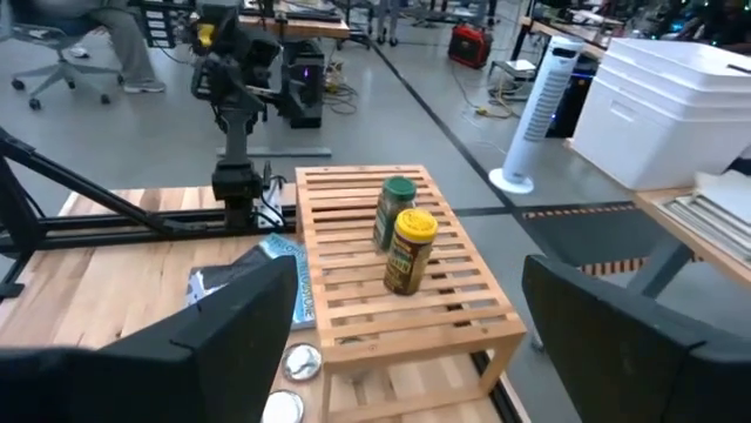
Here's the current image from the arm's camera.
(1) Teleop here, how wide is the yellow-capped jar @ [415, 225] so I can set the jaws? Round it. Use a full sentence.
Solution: The width of the yellow-capped jar @ [415, 225] is 5 centimetres.
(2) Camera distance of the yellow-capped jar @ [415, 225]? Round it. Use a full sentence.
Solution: The camera sees the yellow-capped jar @ [415, 225] at a depth of 44 centimetres.
